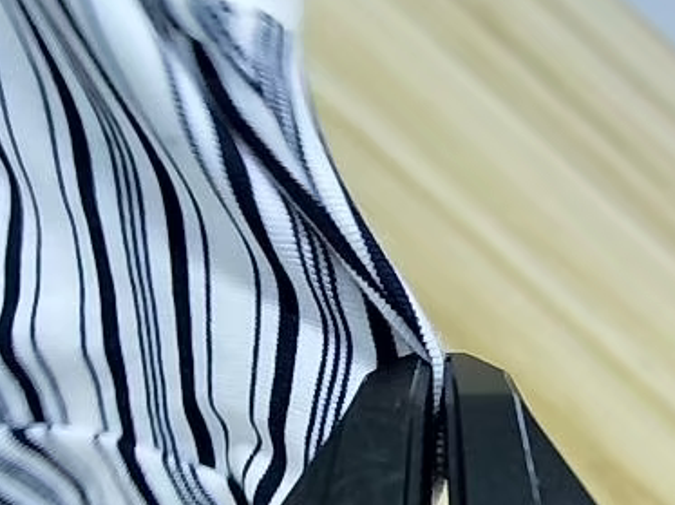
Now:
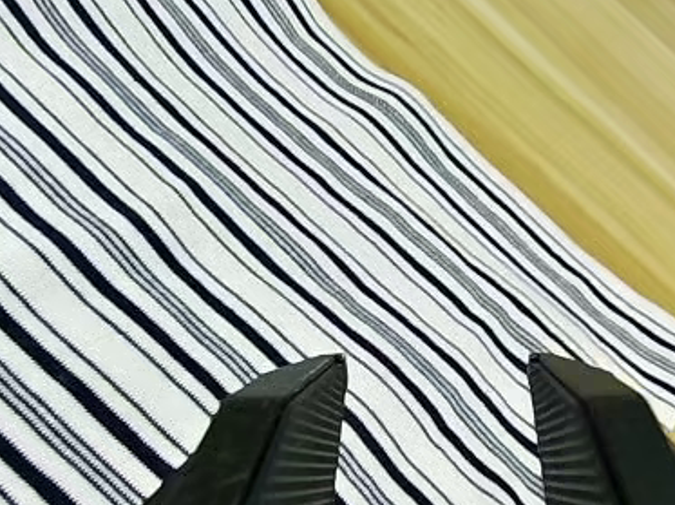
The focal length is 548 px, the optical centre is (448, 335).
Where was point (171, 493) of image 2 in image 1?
on the gripper
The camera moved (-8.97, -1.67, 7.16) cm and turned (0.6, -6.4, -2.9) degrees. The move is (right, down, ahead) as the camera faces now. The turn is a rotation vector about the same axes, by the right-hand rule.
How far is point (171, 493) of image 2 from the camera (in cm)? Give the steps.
Same point in image 1: it moves with the camera, so can't triangulate
Depth by eye ≈ 6.2 cm
